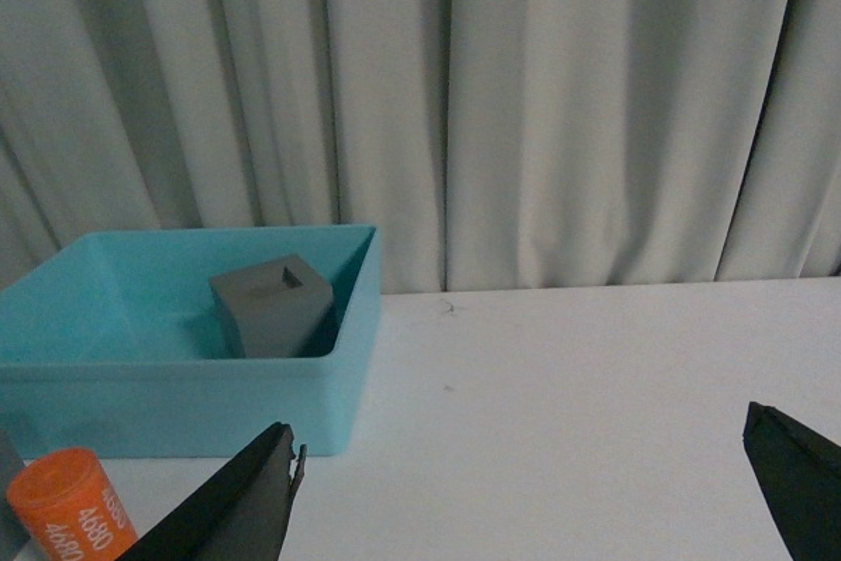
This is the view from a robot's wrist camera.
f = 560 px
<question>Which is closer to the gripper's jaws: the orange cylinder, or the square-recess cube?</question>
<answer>The orange cylinder.</answer>
